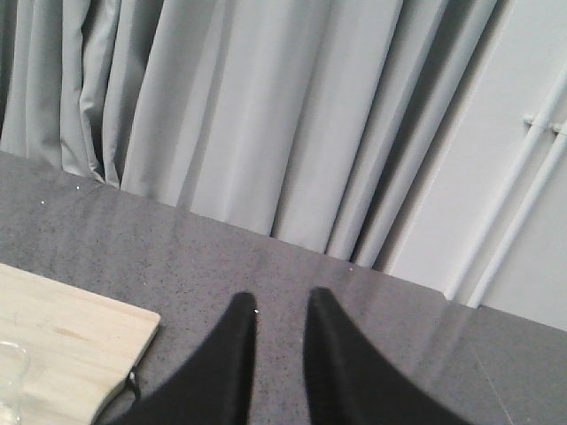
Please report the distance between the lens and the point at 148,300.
Estimated at 545 millimetres.
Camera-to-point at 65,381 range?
I'd say 382 millimetres.
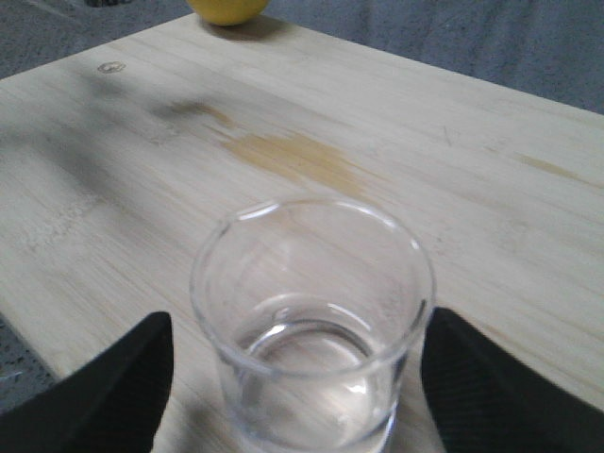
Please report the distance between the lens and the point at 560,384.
Estimated at 140 millimetres.
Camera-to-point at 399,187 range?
I'd say 212 millimetres.
